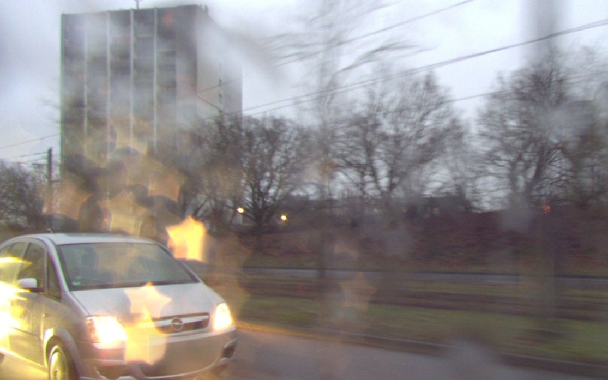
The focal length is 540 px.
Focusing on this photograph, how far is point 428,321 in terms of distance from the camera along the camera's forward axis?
8849 millimetres

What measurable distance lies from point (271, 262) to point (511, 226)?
17.4m

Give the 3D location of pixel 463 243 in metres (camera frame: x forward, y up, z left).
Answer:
(32.74, -3.21, -9.94)

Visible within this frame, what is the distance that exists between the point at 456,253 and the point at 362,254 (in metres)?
6.94

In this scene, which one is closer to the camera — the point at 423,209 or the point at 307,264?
the point at 307,264

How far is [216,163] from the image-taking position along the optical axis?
132 ft

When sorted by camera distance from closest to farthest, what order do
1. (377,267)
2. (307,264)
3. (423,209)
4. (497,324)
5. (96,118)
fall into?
(497,324)
(96,118)
(377,267)
(307,264)
(423,209)

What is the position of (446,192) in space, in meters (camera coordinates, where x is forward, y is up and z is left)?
(39.62, -0.13, -10.68)

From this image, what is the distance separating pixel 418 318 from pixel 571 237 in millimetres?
22948

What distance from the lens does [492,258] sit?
29.4 metres

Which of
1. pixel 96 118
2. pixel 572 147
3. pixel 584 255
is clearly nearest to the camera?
pixel 96 118

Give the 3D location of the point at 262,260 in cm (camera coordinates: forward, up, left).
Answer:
(4130, -520, 301)

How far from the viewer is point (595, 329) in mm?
7465

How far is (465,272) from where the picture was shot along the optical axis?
26867 mm

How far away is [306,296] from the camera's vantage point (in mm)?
14107

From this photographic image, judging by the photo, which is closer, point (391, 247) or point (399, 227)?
point (391, 247)

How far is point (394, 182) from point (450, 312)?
84.7 ft

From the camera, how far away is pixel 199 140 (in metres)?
60.8

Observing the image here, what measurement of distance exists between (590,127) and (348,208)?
61.5 ft

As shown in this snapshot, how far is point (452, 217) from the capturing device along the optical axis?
121 feet

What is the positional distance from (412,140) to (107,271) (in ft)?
92.2

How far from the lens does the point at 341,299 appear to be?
13.2 metres
